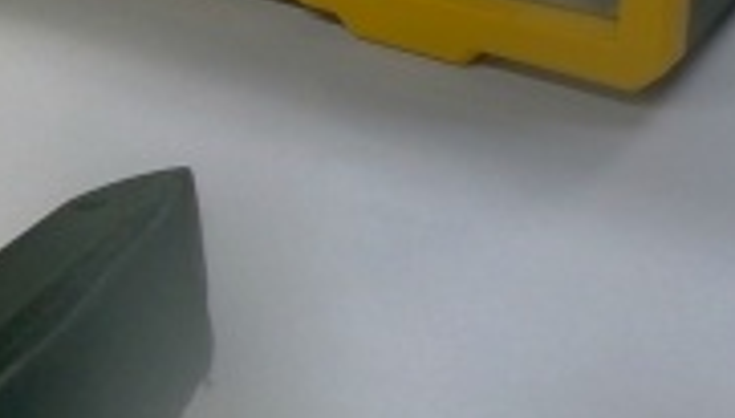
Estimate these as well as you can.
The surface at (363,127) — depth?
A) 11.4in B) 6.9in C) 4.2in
A
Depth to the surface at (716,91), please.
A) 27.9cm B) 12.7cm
A
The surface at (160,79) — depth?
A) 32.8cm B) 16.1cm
A
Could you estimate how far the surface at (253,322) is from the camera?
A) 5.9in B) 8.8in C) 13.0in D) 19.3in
B
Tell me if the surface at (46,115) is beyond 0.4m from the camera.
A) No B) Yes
A
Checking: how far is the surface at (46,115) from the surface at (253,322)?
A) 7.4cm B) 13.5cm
B
